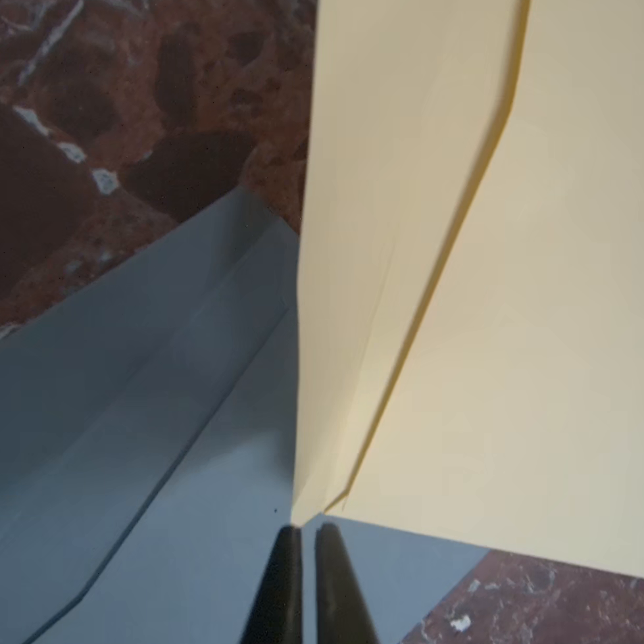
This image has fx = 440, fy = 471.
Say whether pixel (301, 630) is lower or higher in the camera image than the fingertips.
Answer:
Lower
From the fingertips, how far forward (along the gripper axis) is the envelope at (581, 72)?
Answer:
2.5 in
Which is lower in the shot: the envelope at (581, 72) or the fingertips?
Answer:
The fingertips
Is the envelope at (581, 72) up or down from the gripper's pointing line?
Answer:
Up
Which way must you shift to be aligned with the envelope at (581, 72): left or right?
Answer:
Right
